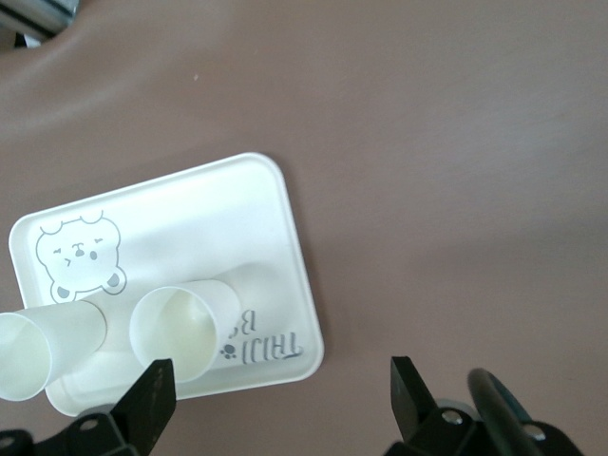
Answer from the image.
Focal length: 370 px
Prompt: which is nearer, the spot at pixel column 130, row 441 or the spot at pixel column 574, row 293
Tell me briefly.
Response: The spot at pixel column 130, row 441 is closest.

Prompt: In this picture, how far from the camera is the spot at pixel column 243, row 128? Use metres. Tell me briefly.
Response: The depth is 0.355 m.

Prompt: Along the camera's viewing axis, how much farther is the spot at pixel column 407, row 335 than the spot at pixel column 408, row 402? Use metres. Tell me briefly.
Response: It's 0.222 m farther away.

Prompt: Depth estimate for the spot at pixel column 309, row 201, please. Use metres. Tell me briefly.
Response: It's roughly 0.350 m from the lens.

